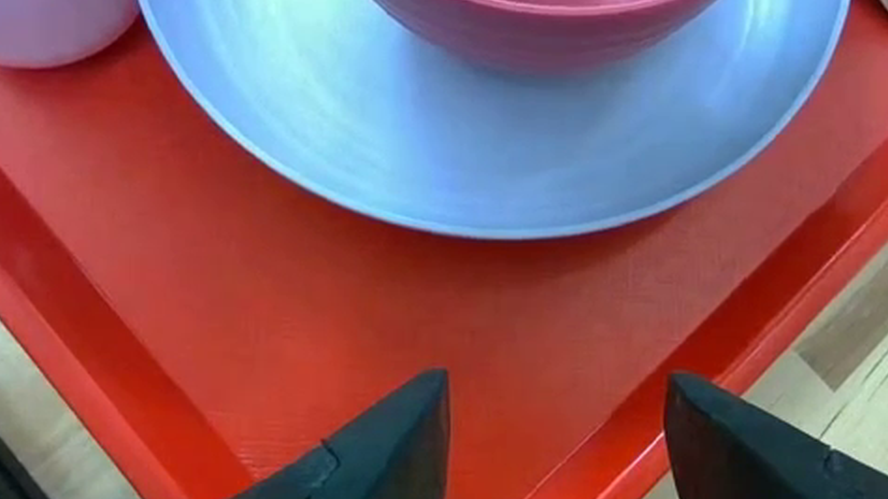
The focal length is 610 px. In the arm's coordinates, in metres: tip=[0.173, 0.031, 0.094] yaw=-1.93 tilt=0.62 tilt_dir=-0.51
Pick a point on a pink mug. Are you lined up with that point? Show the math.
Pink mug: at (30, 10)
Spot straight below the gripper: (511, 429)
Offset right in the image: about -0.149 m
Offset up in the image: about 0.121 m
Image right, in the arm's axes = (cos(yaw), sin(yaw)) = (cos(-1.93), sin(-1.93)) = (-0.352, -0.936)
Image up, in the arm's axes = (-sin(yaw), cos(yaw)) = (0.936, -0.352)
Move = offset right * image right + offset up * image up = -0.149 * (-0.352, -0.936) + 0.121 * (0.936, -0.352) = (0.166, 0.097) m
Goal = tip + move = (0.173, 0.031) + (0.166, 0.097) = (0.339, 0.128) m
Distance to move = sqrt(0.166^2 + 0.097^2) = 0.192 m
Lined up (within 0.02 m)? 0.192 >= 0.02, so no
